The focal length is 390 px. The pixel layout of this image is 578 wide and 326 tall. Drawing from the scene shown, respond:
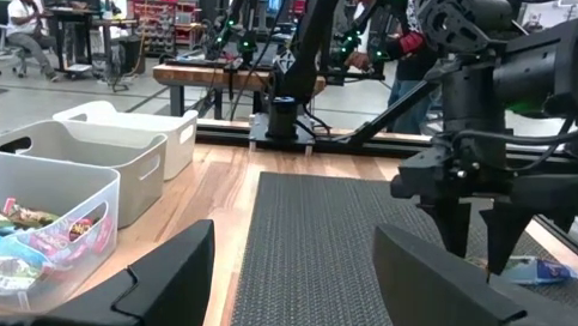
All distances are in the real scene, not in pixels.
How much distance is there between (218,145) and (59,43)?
174.58 inches

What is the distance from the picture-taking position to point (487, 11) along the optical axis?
0.379 metres

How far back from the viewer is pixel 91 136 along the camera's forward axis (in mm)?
560

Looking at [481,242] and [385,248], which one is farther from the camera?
[481,242]

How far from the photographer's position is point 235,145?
773mm

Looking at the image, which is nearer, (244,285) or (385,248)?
(385,248)

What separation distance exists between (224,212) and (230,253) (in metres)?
0.094

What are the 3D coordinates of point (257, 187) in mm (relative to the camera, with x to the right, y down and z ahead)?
(-48, 38, 593)

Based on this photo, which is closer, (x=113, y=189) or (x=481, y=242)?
(x=113, y=189)

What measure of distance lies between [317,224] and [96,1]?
4.742 metres

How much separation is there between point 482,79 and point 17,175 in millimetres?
507

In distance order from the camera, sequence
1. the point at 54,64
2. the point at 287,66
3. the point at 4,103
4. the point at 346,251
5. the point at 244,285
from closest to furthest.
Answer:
the point at 244,285 < the point at 346,251 < the point at 287,66 < the point at 4,103 < the point at 54,64

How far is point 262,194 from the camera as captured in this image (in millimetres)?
572

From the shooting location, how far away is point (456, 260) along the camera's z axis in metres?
0.082

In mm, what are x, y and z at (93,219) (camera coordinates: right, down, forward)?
(-206, 60, 394)

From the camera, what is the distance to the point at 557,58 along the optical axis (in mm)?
315

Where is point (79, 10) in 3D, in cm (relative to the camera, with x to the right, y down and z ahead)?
(-229.8, -167.2, 414.7)

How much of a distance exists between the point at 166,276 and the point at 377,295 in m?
0.346

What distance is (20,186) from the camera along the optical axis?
1.435 feet

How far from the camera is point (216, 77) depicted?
5.161 feet

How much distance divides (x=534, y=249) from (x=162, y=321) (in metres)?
0.534

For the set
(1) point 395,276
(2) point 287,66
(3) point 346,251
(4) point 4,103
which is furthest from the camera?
(4) point 4,103

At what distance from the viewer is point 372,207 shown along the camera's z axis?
0.561 meters
